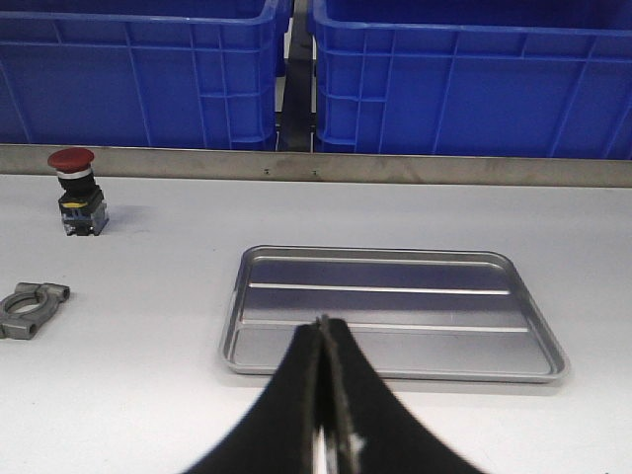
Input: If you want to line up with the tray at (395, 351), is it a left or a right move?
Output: For the tray, it's right.
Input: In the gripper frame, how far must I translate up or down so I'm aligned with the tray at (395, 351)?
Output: You'd move 13.3 centimetres down.
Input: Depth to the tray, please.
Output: 34.5 centimetres, roughly.
